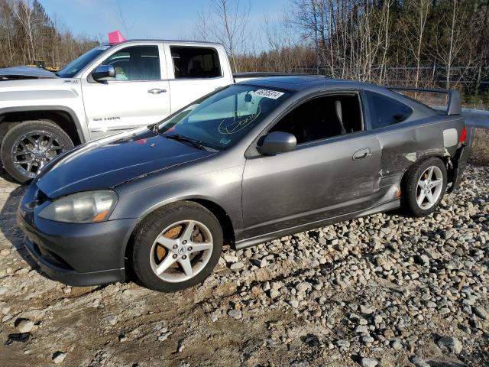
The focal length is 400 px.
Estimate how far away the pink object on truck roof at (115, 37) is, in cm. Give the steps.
Endpoints: (107, 39), (126, 39)
Actual size ~ 29.2 cm
Size in the image = 126 - 107 = 19 px
Depth = focal length * actual size / size in the image = 400 * 29.2 / 19 = 614.7 cm
